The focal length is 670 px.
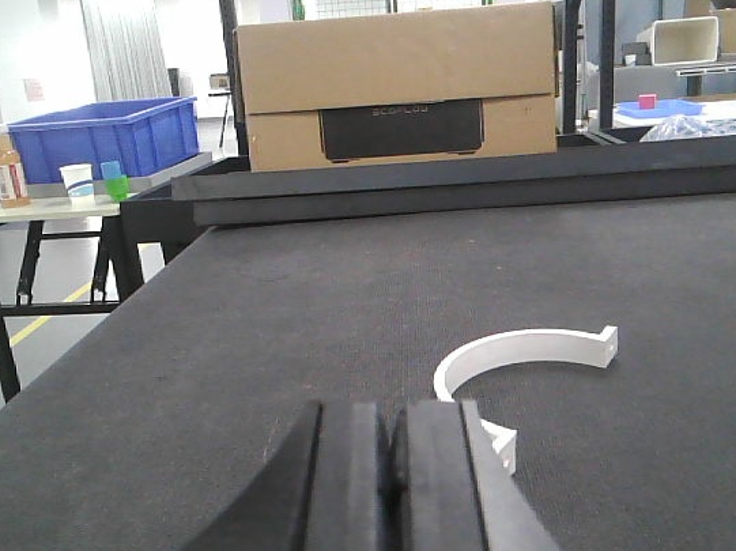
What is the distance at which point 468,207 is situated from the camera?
3.285ft

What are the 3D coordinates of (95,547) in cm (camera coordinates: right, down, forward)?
(-14.4, 14.4, 36.6)

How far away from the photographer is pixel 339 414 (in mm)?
105

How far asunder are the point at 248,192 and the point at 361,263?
0.932 ft

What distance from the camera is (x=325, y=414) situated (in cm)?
10.6

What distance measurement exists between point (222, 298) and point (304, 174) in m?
0.317

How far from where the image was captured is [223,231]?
1.015 metres

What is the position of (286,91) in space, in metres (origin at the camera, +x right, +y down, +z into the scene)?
(-0.120, -0.270, 0.986)

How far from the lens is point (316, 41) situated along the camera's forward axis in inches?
38.09

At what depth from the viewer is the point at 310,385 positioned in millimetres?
516

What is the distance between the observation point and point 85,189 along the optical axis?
154.1 centimetres

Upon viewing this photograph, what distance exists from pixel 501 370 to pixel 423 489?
0.439 metres

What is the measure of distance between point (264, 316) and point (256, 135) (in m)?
0.442

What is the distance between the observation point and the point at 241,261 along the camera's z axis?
2.810 ft

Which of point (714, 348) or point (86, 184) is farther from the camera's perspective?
point (86, 184)

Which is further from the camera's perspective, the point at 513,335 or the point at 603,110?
the point at 603,110

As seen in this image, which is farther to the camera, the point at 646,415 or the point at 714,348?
the point at 714,348
